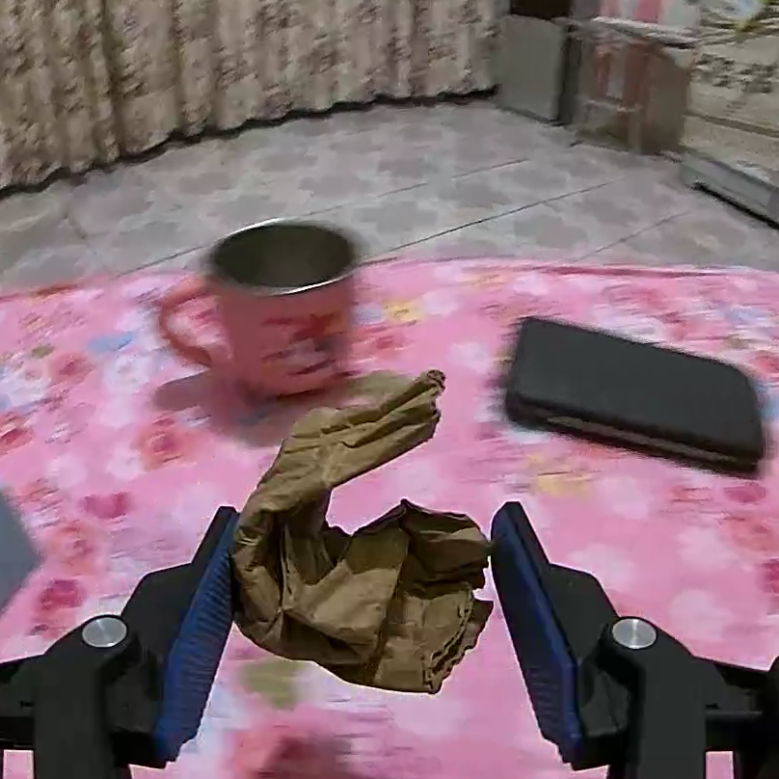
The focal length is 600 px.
Query: Tell me how wide the pink mug is. (Unit: centimetres) Format: JSON
Result: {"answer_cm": 9}
